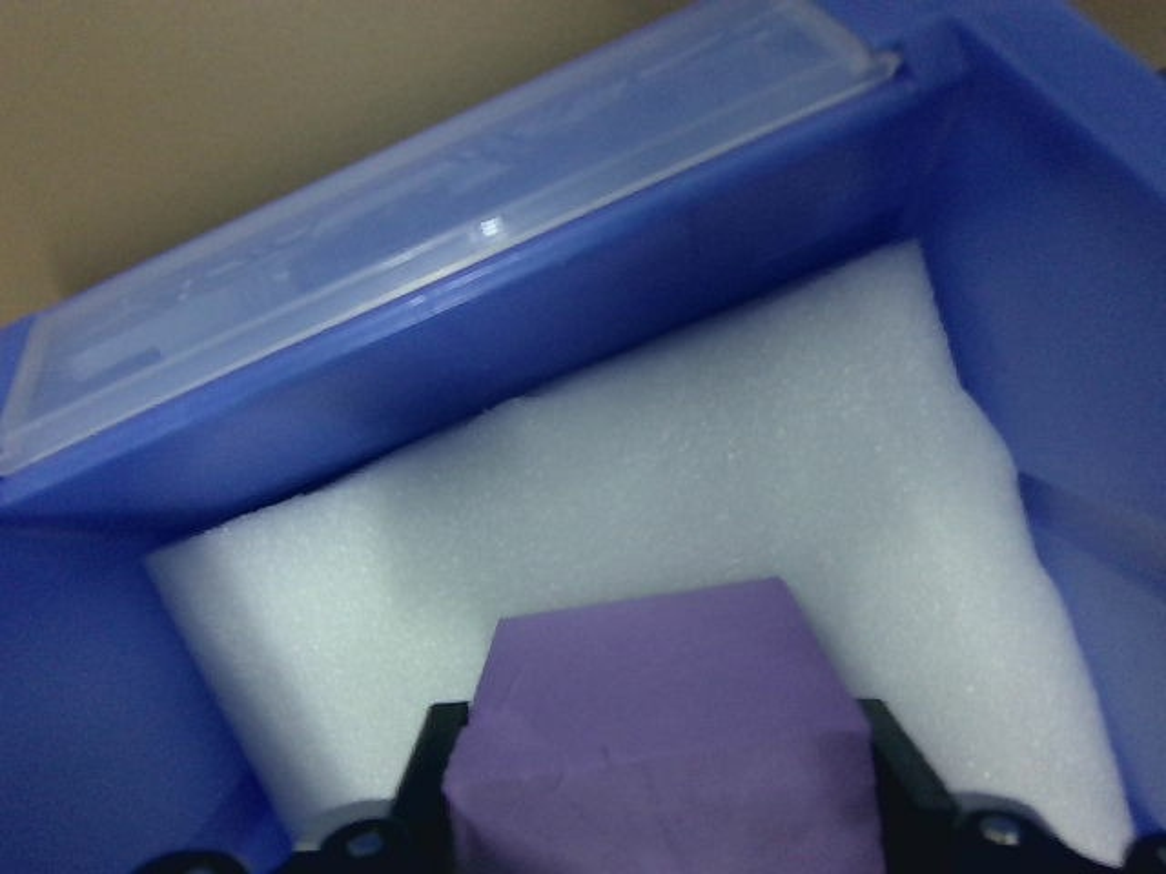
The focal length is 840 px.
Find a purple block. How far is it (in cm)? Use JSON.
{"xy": [675, 732], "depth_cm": 12.8}
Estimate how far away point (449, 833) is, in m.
0.113
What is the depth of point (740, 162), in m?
0.137
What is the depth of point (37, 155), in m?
0.203
